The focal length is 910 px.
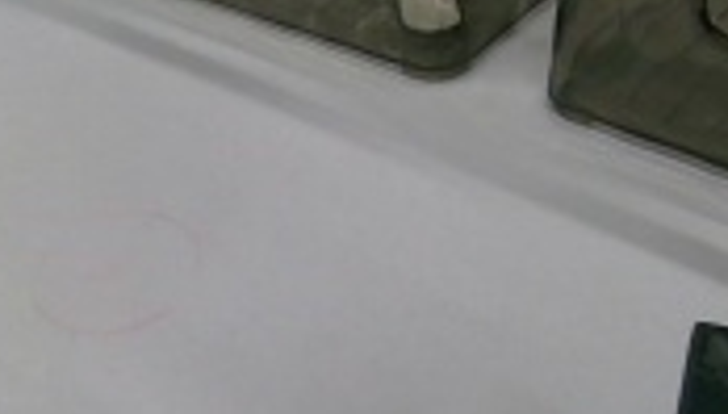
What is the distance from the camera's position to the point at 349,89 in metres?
0.249

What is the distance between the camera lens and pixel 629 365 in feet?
0.575

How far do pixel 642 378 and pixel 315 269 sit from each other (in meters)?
0.068

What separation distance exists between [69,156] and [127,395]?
0.280 ft

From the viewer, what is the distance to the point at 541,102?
24.1cm

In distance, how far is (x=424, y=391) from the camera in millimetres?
172

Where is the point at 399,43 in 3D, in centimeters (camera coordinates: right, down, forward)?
(0.8, -4.3, 25.0)

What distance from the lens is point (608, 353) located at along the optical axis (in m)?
0.178

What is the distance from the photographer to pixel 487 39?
257 mm

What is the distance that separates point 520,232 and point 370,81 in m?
0.070

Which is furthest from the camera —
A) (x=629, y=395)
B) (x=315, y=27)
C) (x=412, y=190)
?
(x=315, y=27)

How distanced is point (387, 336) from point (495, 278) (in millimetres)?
27

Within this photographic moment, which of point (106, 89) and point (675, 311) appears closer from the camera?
point (675, 311)

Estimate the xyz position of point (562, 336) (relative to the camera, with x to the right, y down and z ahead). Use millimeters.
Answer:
(38, 25, 181)

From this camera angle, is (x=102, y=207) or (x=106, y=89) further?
(x=106, y=89)

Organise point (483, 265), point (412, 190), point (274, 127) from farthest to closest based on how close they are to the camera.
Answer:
point (274, 127) → point (412, 190) → point (483, 265)

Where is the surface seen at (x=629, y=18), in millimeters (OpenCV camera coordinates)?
(56, -40, 211)

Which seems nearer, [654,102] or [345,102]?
[654,102]

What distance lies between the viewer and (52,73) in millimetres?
269

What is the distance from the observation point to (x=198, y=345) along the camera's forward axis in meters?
0.183

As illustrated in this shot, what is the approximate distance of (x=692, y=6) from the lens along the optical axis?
0.200m

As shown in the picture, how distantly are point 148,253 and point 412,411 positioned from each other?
0.074 metres

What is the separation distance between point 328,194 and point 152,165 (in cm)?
4.8
